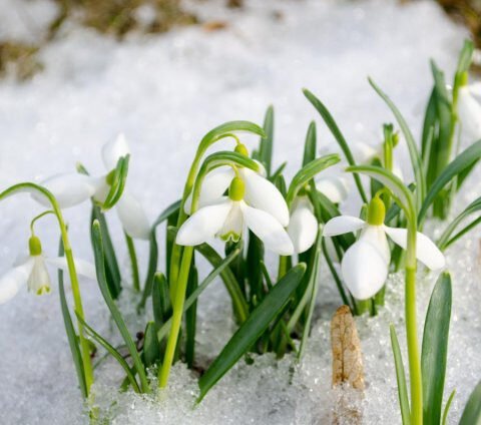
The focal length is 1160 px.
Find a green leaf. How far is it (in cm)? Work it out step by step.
Pixel: (114, 307)
Endpoints: (92, 225), (144, 391)
Size in the image = √((144 − 92)² + (391 − 225)²) = 174 px
Real size ≈ 6.0 cm
Distance = focal length × real size / size in the image = 1160 × 6.0 / 174 = 40.0 cm
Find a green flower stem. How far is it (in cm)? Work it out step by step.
Pixel: (133, 263)
Endpoints: (125, 233), (138, 291)
Size in the image = √((138 − 125)² + (291 − 233)²) = 59 px
Real size ≈ 2.4 cm
Distance = focal length × real size / size in the image = 1160 × 2.4 / 59 = 47.2 cm
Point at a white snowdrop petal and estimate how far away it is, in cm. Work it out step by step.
Pixel: (69, 188)
Endpoints: (32, 195), (101, 183)
Size in the image = √((101 − 32)² + (195 − 183)²) = 70 px
Real size ≈ 2.4 cm
Distance = focal length × real size / size in the image = 1160 × 2.4 / 70 = 39.8 cm
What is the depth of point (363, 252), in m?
0.349
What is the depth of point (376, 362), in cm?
43.4
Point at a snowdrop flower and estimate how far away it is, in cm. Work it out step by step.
Pixel: (376, 250)
Endpoints: (323, 234), (443, 256)
Size in the image = √((443 − 323)² + (256 − 234)²) = 122 px
Real size ≈ 3.7 cm
Distance = focal length × real size / size in the image = 1160 × 3.7 / 122 = 35.2 cm
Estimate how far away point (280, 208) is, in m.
0.371
